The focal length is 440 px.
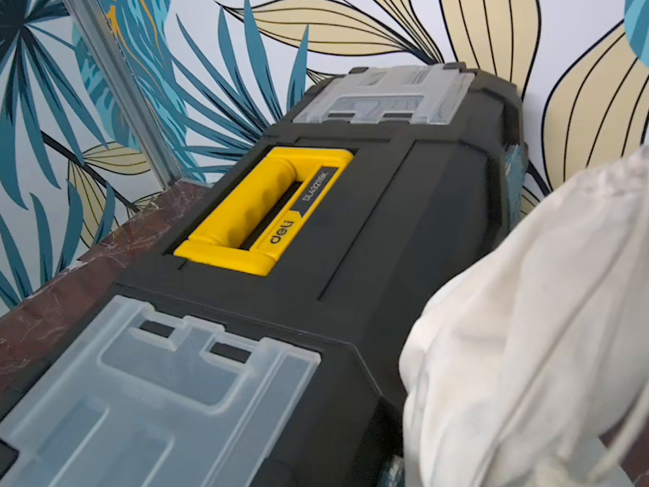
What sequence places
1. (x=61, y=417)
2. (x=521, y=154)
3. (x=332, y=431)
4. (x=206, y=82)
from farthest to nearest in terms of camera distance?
1. (x=206, y=82)
2. (x=521, y=154)
3. (x=61, y=417)
4. (x=332, y=431)

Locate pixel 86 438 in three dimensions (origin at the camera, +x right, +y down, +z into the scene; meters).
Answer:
(-0.098, 0.076, 0.182)

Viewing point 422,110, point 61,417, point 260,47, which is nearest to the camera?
point 61,417

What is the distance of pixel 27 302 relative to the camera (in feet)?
2.00

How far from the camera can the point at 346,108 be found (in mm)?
366

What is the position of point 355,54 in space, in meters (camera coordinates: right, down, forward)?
(0.033, -0.179, 0.467)

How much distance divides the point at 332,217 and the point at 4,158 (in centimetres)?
58.9

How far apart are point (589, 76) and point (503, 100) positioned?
0.08 m

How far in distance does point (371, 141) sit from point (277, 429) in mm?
210

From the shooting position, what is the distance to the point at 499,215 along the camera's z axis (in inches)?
12.41

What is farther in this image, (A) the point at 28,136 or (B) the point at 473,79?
(A) the point at 28,136

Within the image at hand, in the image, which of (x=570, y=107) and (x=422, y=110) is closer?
(x=422, y=110)

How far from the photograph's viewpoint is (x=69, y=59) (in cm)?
68.1

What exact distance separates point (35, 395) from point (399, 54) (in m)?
0.39

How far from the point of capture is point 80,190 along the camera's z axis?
72.5cm

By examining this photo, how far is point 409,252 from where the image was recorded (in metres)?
0.22

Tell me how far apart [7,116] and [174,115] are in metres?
0.22

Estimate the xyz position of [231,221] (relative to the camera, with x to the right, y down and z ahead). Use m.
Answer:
(-0.059, -0.012, 0.288)

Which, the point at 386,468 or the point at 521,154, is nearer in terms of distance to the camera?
the point at 386,468

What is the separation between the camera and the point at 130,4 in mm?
631

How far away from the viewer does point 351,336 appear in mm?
188

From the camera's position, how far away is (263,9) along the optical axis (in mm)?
505

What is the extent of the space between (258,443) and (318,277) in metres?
0.09
